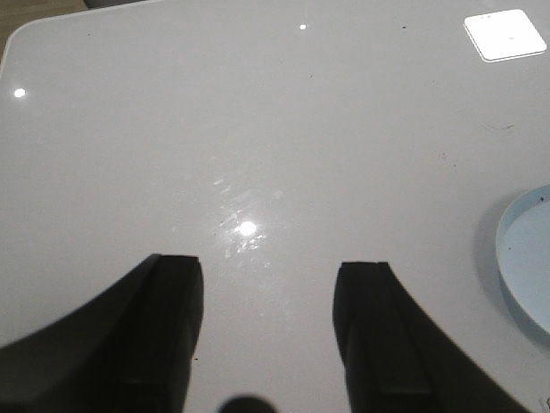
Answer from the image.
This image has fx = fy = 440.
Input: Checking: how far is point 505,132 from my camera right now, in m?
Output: Roughly 0.530 m.
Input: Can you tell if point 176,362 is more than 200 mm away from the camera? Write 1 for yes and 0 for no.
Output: 0
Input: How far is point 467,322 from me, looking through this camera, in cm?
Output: Roughly 42.3 cm.
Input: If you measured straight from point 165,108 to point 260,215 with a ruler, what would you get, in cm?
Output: Roughly 22.7 cm.
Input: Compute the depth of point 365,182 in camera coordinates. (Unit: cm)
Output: Roughly 51.3 cm.
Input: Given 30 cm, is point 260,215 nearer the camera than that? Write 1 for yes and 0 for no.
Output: 0
